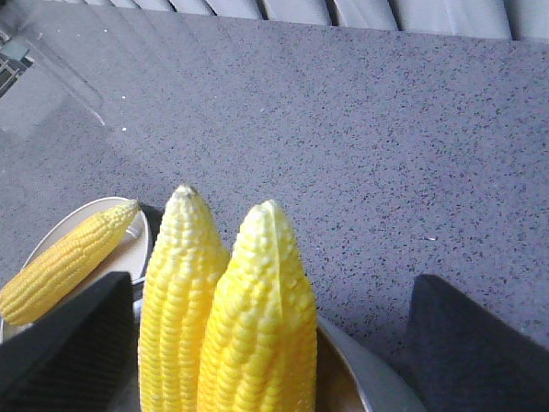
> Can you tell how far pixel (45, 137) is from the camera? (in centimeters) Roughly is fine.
It's 75 cm away.
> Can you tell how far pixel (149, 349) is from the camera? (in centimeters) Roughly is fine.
It's 20 cm away.
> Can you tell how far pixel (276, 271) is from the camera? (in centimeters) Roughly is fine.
It's 14 cm away.
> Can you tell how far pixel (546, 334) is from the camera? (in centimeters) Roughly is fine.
It's 26 cm away.
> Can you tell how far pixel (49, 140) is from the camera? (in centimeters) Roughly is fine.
It's 74 cm away.
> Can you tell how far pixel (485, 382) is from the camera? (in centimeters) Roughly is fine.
It's 9 cm away.
